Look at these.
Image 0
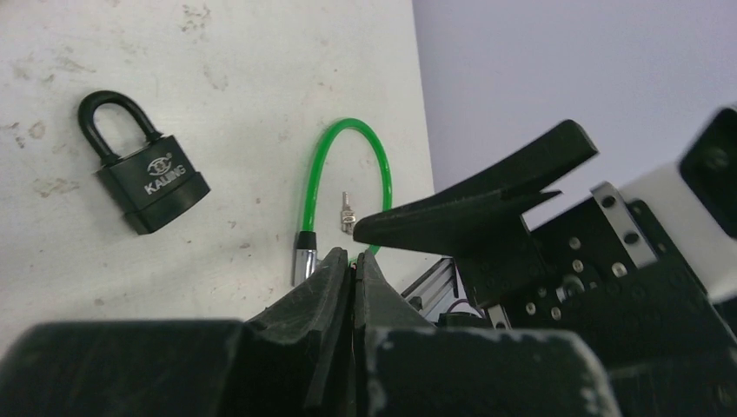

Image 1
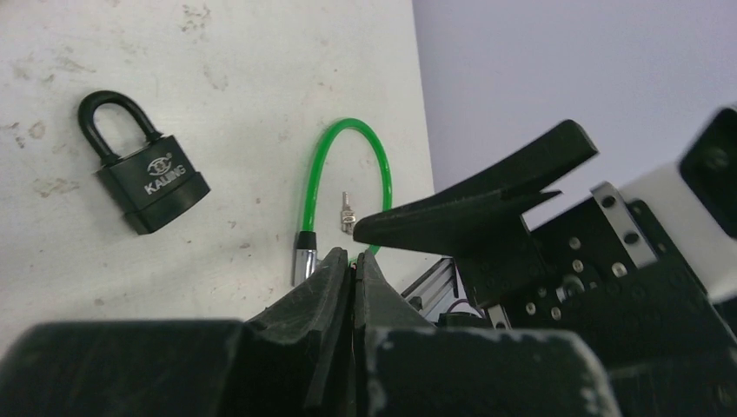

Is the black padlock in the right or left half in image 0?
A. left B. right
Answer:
A. left
